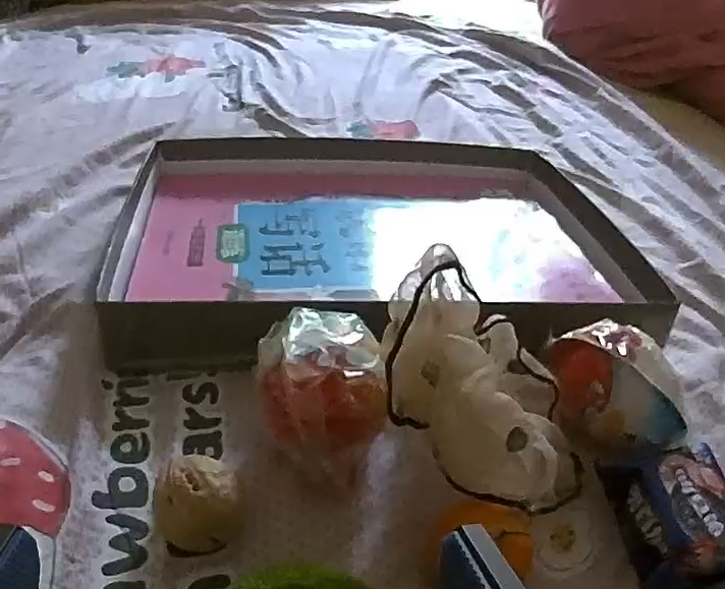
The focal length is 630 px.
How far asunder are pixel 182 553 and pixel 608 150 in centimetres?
56.8

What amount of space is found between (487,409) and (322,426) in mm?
56

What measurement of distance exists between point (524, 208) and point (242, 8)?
68.7cm

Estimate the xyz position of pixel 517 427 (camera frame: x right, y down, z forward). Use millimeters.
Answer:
(53, 43, 204)

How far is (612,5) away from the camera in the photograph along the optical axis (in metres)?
0.886

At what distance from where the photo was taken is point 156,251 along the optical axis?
35.9cm

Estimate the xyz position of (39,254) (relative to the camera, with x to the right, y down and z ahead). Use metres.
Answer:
(-0.194, -0.028, 0.347)

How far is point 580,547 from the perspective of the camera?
224mm

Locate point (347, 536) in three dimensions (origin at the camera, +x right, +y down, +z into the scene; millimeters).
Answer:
(-4, 87, 215)

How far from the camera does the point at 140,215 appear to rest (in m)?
0.377

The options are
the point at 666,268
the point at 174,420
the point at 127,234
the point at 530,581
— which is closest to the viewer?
the point at 530,581

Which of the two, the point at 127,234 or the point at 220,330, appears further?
the point at 127,234

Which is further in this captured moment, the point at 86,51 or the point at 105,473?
the point at 86,51

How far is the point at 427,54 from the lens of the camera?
79.9 centimetres

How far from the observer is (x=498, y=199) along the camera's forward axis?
0.466 meters

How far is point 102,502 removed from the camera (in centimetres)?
21.0

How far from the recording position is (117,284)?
30.6cm

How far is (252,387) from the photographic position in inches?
10.88

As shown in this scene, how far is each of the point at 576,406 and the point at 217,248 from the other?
225mm

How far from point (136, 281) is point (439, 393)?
0.199 m

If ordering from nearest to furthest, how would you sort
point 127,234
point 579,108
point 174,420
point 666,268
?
point 174,420 < point 127,234 < point 666,268 < point 579,108

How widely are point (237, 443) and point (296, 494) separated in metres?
0.035

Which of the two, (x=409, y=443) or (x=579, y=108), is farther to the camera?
(x=579, y=108)
